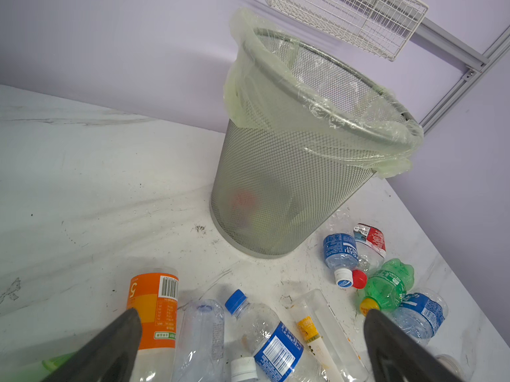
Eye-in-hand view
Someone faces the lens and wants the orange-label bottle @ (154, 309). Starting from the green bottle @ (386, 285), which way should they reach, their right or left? right
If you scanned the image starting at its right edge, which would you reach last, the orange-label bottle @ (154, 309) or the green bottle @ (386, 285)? the orange-label bottle
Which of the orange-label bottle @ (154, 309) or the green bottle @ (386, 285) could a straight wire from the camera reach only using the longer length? the green bottle
